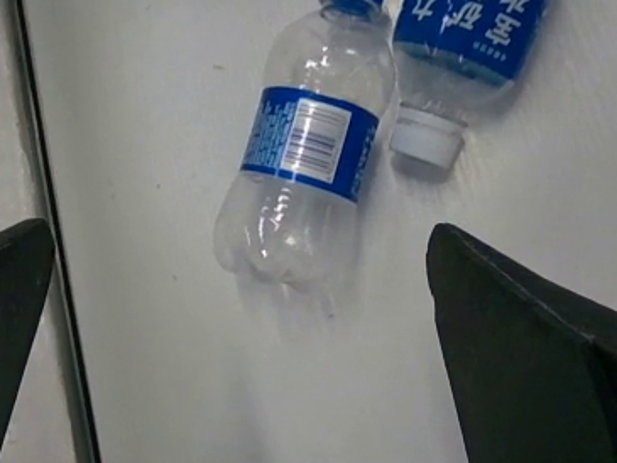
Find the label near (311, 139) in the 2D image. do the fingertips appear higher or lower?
lower
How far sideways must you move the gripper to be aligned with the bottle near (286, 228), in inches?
right 0.6 in
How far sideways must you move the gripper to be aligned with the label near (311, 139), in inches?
right 1.1 in
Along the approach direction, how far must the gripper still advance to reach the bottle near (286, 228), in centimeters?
about 7.8 cm
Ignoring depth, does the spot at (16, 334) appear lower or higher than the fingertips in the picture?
lower
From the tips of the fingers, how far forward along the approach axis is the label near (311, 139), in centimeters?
about 10.9 cm
